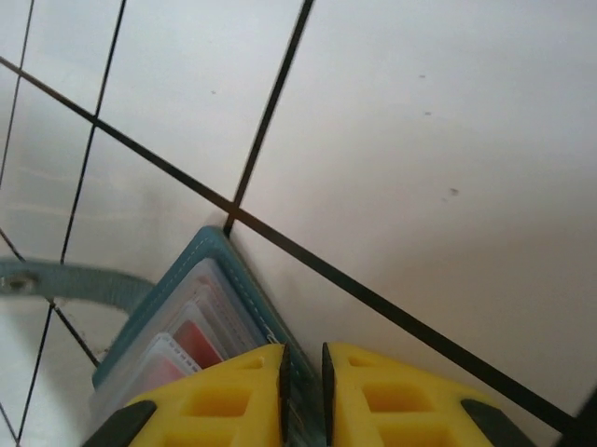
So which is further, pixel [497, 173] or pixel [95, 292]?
Comparing pixel [497, 173] with pixel [95, 292], the object at greater depth is pixel [95, 292].

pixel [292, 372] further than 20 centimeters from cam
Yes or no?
No.

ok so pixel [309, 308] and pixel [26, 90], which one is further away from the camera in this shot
From the camera's viewpoint, the farther of pixel [309, 308] and pixel [26, 90] is pixel [26, 90].

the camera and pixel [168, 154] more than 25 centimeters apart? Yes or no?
No.

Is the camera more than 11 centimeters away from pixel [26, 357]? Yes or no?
Yes.

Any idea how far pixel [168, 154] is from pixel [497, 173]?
A string stretched from pixel [168, 154] to pixel [497, 173] would measure 11 centimeters.

